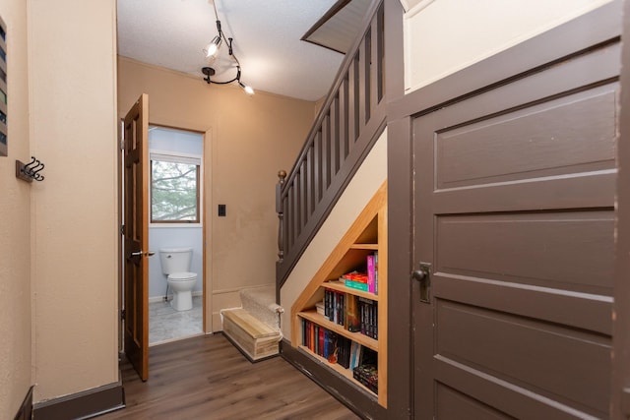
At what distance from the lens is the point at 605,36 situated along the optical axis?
90 cm

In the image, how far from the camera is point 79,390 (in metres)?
1.85

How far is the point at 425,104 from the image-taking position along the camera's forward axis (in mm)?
1438

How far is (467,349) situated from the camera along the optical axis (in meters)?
1.30

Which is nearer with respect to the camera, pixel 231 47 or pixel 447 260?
pixel 447 260

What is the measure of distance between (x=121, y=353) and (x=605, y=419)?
3172 mm

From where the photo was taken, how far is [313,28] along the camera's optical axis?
240 cm

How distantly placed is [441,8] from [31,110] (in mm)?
2157

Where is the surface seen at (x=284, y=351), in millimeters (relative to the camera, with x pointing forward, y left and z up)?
(2648, 254, -1199)

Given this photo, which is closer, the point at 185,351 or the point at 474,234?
the point at 474,234

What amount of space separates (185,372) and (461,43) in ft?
9.02

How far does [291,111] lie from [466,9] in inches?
107

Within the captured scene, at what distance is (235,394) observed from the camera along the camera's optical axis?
83.0 inches

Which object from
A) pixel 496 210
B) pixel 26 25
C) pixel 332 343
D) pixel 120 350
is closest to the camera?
pixel 496 210

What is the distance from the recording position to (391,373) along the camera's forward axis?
5.40 ft

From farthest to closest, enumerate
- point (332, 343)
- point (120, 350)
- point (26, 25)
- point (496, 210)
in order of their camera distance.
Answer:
point (120, 350), point (332, 343), point (26, 25), point (496, 210)

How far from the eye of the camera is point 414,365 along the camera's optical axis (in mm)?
1519

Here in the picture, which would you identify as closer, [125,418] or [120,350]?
[125,418]

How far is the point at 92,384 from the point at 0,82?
1714mm

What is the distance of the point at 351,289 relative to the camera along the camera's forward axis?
79.8 inches

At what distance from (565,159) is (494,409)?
97cm

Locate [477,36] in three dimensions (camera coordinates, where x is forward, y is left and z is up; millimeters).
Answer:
(1231, -641, 681)

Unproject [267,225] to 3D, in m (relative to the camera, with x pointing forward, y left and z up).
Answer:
(3.63, 0.55, -0.18)
